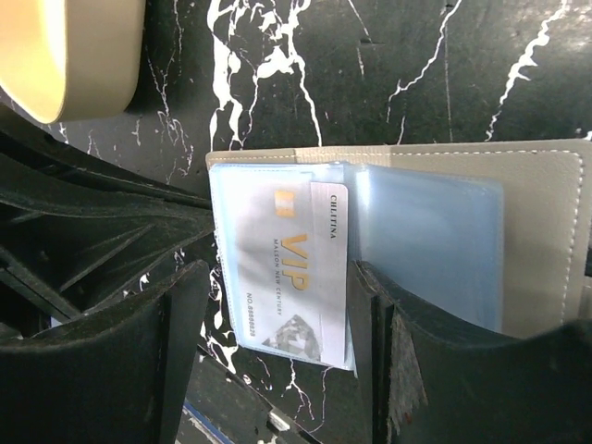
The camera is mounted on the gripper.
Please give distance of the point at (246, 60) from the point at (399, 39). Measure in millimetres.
69
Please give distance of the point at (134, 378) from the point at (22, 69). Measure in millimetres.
233
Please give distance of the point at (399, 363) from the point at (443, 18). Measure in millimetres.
103
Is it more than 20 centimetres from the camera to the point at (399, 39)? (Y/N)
N
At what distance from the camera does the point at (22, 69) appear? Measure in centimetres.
21.9
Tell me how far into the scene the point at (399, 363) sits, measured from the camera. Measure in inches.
3.2
